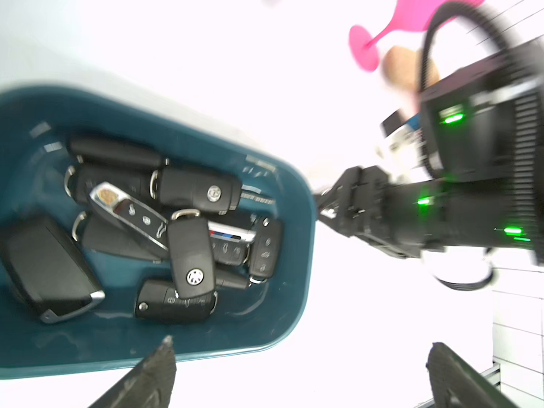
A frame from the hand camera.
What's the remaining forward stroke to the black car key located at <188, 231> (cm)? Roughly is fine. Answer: Roughly 11 cm.
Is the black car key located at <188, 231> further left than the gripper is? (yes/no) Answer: Yes
